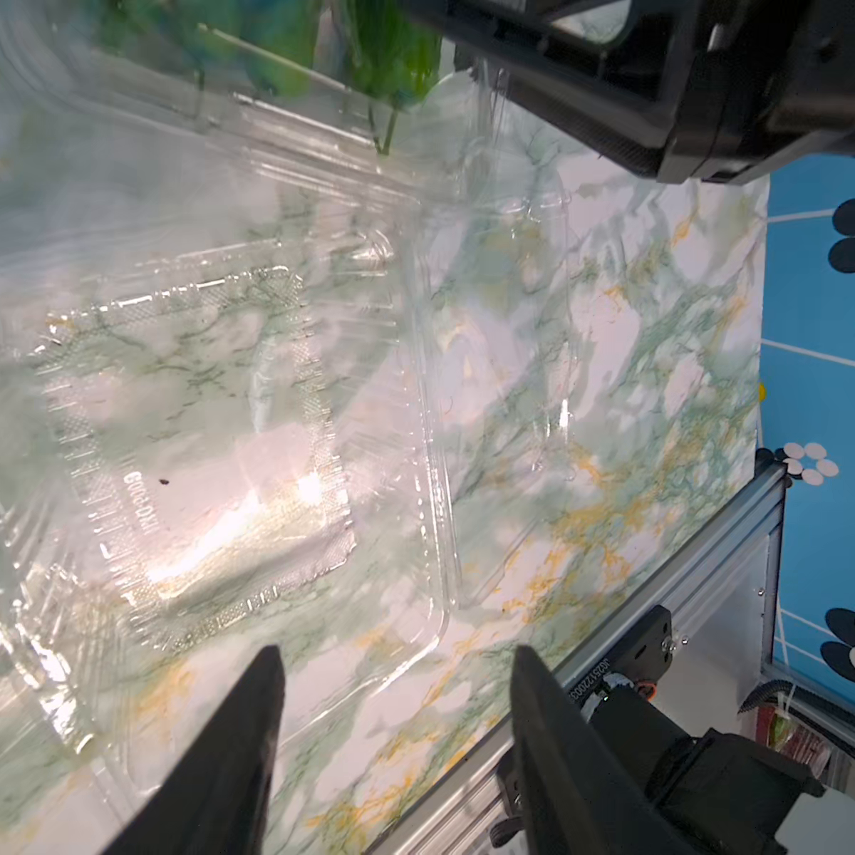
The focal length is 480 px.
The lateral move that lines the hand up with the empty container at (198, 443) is 2.9 inches to the left.
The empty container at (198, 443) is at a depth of 7.4 inches.
